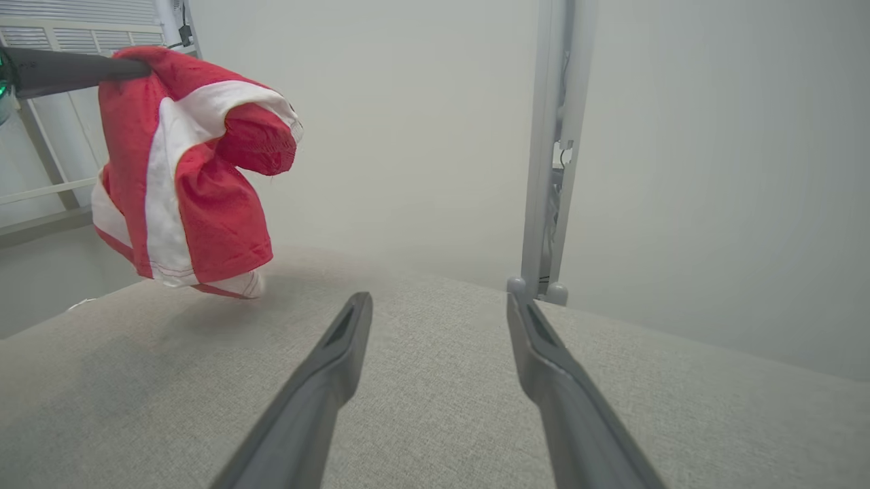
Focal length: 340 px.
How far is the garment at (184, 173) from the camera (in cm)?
26.0
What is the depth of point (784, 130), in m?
0.387
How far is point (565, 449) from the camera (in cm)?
6.5
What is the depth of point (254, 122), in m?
0.268
